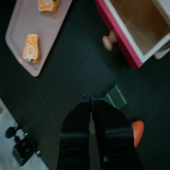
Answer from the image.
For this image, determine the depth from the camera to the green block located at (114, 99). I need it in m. 0.219 m
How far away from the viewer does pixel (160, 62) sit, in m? 0.206 m
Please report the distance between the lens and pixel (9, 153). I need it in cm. 36.4 cm
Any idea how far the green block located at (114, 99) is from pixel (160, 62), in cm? 10.6 cm
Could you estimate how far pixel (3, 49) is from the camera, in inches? 13.8 in
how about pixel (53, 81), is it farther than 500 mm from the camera nope
